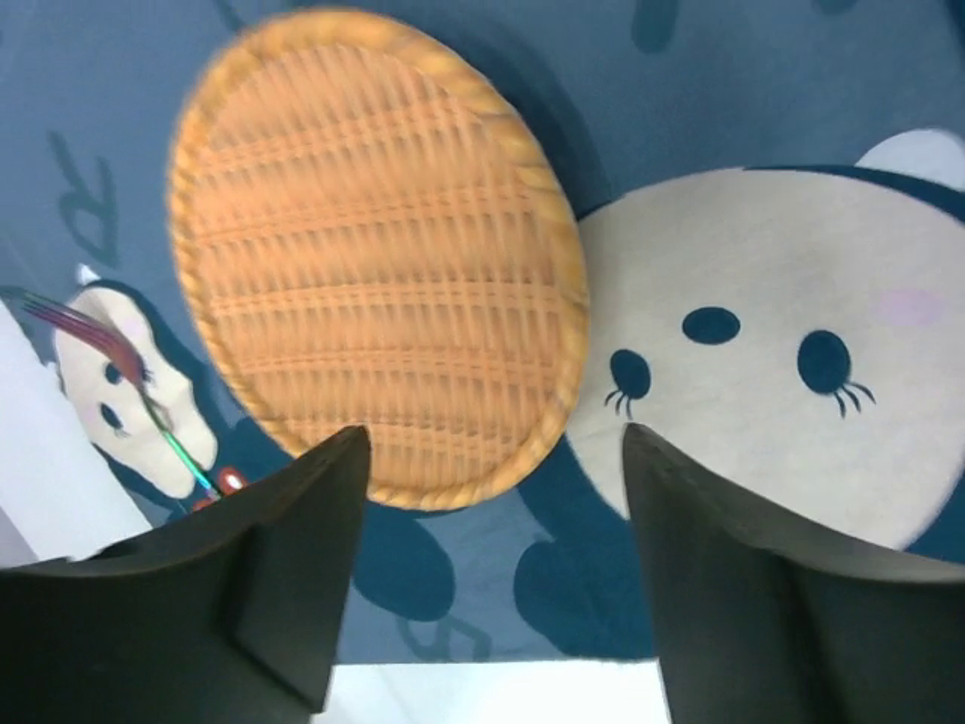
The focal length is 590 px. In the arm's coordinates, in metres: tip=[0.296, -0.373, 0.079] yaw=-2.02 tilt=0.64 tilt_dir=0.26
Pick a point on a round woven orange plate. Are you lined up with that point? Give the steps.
Round woven orange plate: at (377, 257)
Spot straight below the gripper: (555, 376)
Gap right in the picture ≈ -0.074 m
Gap up in the picture ≈ 0.027 m
Picture right, in the arm's axes = (cos(yaw), sin(yaw)) = (cos(-2.02), sin(-2.02)) = (-0.434, -0.901)
Picture up, in the arm's axes = (-sin(yaw), cos(yaw)) = (0.901, -0.434)
Move = gap right × picture right + gap up × picture up = -0.074 × (-0.434, -0.901) + 0.027 × (0.901, -0.434) = (0.056, 0.055) m
Goal = tip + move = (0.296, -0.373) + (0.056, 0.055) = (0.352, -0.318) m
Distance to move = √(0.056² + 0.055²) = 0.078 m
Lined up (within 0.02 m)? 0.078 ≥ 0.02, so no
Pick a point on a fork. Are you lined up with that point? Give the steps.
Fork: at (122, 355)
Spot straight below the gripper: (555, 376)
Gap right in the picture ≈ -0.266 m
Gap up in the picture ≈ -0.047 m (as if seen from straight overhead; perspective puts the point's pixel above the landing spot)
Picture right, in the arm's axes = (cos(yaw), sin(yaw)) = (cos(-2.02), sin(-2.02)) = (-0.434, -0.901)
Picture up, in the arm's axes = (-sin(yaw), cos(yaw)) = (0.901, -0.434)
Move = gap right × picture right + gap up × picture up = -0.266 × (-0.434, -0.901) + (-0.047) × (0.901, -0.434) = (0.073, 0.260) m
Goal = tip + move = (0.296, -0.373) + (0.073, 0.260) = (0.369, -0.113) m
Distance to move = √(0.073² + 0.260²) = 0.270 m
Lined up (within 0.02 m)? 0.270 ≥ 0.02, so no
